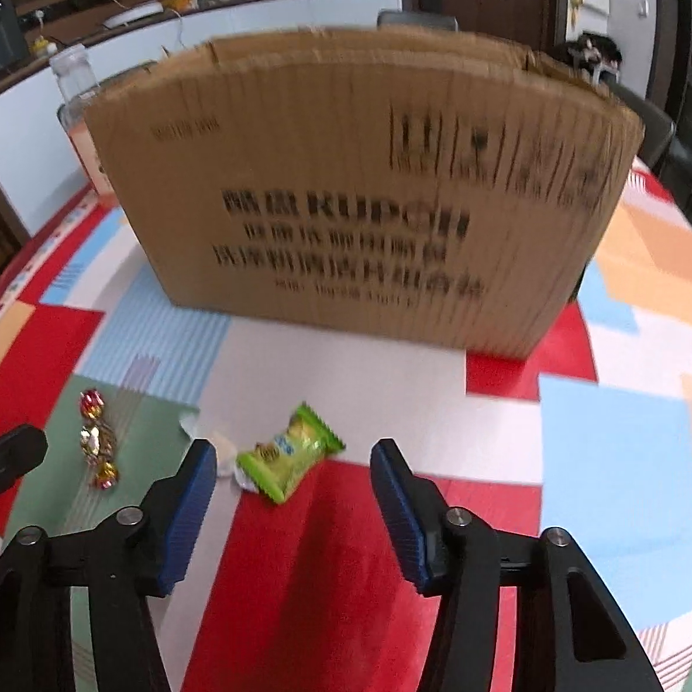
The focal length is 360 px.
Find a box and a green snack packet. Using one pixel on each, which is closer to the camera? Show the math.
Box: pixel (364, 199), depth ≈ 12.7 cm
Green snack packet: pixel (291, 453), depth ≈ 15.9 cm
Compare the depths: 12.7 < 15.9
Answer: box
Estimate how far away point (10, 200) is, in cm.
66.5
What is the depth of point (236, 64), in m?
0.092
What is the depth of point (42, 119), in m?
0.658
